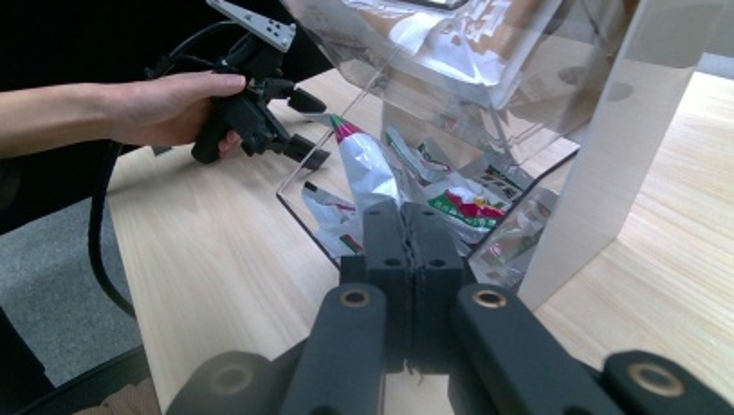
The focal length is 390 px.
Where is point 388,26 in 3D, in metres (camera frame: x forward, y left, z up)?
(0.141, -0.008, 0.065)

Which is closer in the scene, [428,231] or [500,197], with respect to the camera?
[428,231]

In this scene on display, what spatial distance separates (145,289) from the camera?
308mm

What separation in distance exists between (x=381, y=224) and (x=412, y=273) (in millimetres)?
17

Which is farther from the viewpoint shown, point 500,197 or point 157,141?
point 157,141

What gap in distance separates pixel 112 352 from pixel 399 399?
1.158 m

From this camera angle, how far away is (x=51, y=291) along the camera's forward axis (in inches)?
50.55

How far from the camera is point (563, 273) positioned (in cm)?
25.0

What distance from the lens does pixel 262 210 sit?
14.23 inches

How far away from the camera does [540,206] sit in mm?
182

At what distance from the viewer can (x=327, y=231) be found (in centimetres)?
21.2

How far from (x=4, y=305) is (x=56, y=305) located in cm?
20.8

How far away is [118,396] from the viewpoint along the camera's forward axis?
0.324m

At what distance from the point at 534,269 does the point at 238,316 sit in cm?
19.8

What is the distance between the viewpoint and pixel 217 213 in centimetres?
36.5

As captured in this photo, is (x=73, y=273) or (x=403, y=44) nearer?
(x=403, y=44)

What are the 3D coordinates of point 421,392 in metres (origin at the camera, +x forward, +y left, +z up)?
(0.223, -0.031, -0.106)
